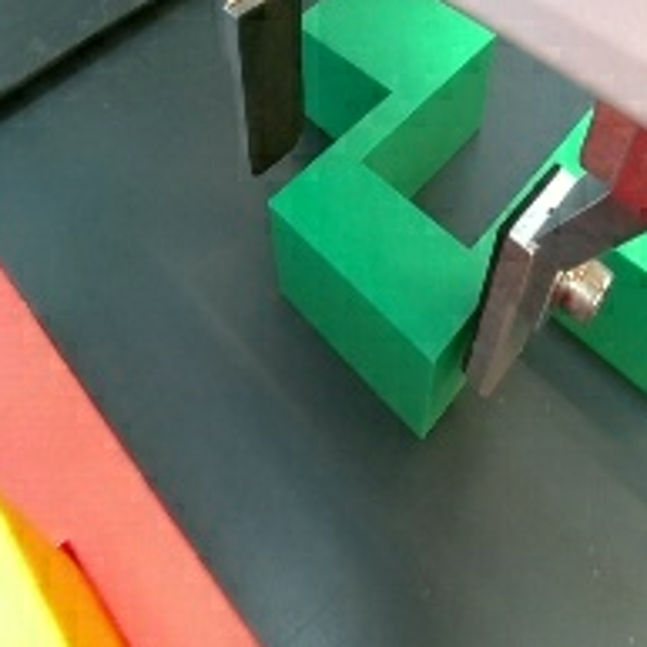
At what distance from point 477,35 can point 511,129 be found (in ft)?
0.114

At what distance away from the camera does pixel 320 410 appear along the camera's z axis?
0.154 meters

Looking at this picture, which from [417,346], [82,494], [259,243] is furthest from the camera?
[259,243]

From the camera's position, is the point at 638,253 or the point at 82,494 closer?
the point at 82,494

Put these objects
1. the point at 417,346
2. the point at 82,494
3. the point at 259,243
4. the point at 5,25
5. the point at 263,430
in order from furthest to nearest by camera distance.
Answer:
the point at 5,25 → the point at 259,243 → the point at 263,430 → the point at 417,346 → the point at 82,494

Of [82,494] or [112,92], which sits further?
[112,92]

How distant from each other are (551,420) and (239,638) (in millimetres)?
107

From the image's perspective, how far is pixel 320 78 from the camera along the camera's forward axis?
200mm

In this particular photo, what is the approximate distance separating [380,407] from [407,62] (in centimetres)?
9.1

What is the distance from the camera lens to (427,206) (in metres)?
0.191

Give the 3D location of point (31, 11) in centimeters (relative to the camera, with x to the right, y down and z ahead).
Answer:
(-12.4, -10.0, 22.8)

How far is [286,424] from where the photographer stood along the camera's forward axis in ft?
0.499

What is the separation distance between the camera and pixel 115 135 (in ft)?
0.719

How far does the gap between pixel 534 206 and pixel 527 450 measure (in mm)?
58

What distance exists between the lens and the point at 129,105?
8.98 inches

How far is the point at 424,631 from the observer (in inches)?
4.87

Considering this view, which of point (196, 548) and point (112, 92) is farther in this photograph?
point (112, 92)

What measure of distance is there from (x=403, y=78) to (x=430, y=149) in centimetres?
2.1

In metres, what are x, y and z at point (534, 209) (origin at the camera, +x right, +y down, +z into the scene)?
(0.045, -0.018, 0.110)

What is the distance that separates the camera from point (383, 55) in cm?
18.4

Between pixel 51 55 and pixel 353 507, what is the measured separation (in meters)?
0.201

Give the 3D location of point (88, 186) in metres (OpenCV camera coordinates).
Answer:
(-0.091, -0.040, 0.205)

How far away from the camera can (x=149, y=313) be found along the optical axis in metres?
0.174
